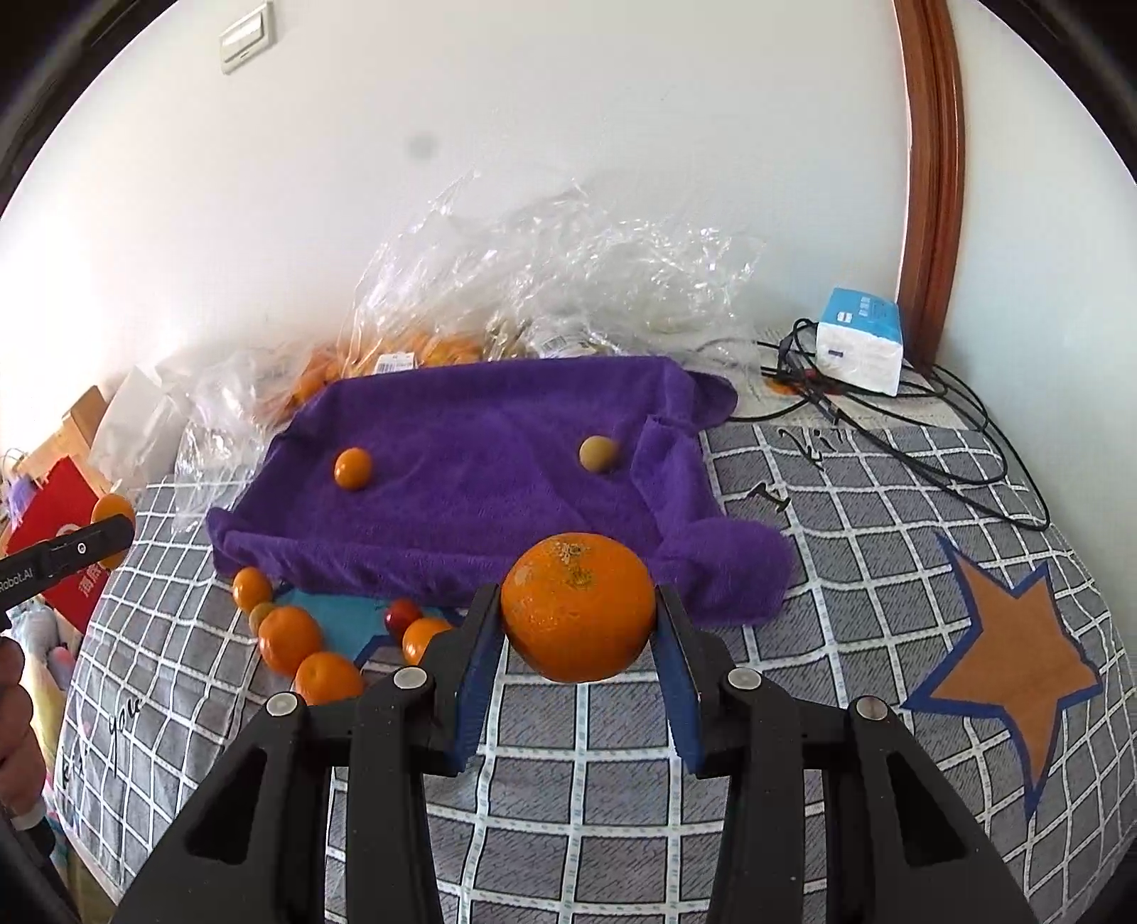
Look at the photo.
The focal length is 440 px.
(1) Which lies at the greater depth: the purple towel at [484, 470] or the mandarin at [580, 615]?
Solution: purple towel
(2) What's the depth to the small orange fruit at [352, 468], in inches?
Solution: 11.8
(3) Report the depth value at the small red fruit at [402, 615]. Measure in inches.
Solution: 8.4
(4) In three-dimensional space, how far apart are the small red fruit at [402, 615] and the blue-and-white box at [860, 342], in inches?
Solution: 16.5
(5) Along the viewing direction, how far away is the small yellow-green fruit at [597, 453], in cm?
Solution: 28.8
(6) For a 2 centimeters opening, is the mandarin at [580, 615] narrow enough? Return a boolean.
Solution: False
